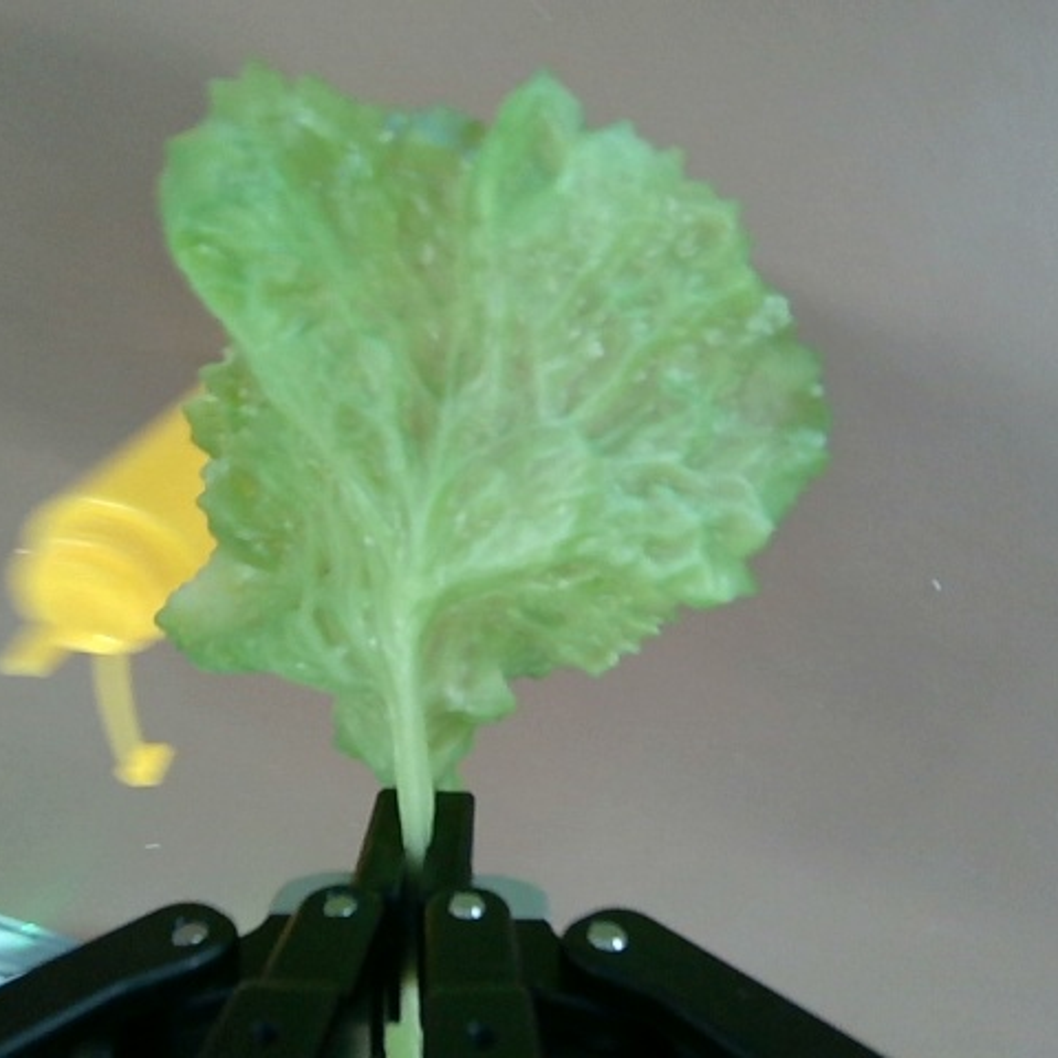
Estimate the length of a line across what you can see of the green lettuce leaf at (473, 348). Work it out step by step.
True size ~ 11.2 cm
Edges: (201, 662), (649, 146)
Size in the image = sqrt((649 - 201)**2 + (662 - 146)**2) = 683 px
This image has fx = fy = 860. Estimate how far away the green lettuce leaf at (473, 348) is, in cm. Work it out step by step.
Depth = focal length * true size / size in the image = 860 * 11.2 / 683 = 14.1 cm
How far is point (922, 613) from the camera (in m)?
0.37
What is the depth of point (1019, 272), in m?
0.30
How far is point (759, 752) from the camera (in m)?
0.42
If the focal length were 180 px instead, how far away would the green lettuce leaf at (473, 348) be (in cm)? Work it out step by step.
Depth = focal length * true size / size in the image = 180 * 11.2 / 683 = 3.0 cm
